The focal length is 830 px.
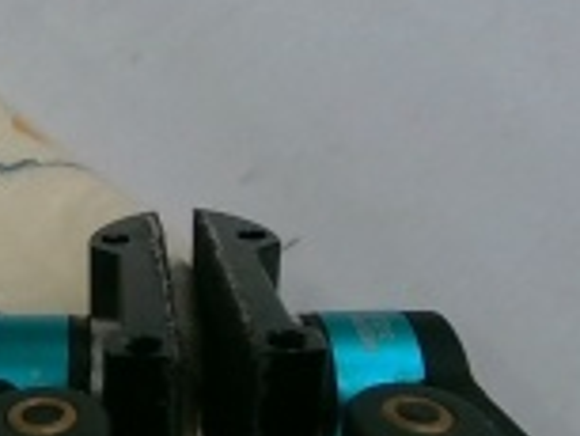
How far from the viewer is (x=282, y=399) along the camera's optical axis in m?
0.078

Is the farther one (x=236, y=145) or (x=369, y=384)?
(x=236, y=145)

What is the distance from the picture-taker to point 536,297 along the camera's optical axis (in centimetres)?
13.6

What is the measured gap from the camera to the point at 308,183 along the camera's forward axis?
144 mm

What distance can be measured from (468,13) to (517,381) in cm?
6.9

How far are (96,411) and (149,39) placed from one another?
0.339ft

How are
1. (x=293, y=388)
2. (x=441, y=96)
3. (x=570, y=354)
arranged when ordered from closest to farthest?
1. (x=293, y=388)
2. (x=570, y=354)
3. (x=441, y=96)

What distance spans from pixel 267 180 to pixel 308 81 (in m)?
0.022

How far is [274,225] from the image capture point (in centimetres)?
14.0

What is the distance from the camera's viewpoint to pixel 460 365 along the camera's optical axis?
8.5 centimetres

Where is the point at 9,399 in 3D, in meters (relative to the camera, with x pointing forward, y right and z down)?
(0.068, -0.024, 0.016)

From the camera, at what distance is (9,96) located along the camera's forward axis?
0.150 meters

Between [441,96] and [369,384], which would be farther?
[441,96]

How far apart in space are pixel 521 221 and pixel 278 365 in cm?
7.5

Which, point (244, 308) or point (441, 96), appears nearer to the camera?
point (244, 308)

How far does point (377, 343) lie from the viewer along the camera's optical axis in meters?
0.085

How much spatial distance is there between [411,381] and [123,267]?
3.3 centimetres

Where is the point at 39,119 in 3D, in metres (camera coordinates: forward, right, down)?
(0.148, -0.046, -0.019)

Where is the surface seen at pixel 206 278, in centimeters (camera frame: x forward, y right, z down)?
(9.9, -1.0, 0.7)

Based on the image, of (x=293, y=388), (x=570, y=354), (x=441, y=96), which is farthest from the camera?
(x=441, y=96)

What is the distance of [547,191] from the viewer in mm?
145

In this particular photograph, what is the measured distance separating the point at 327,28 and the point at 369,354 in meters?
0.090

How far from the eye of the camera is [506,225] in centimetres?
14.1
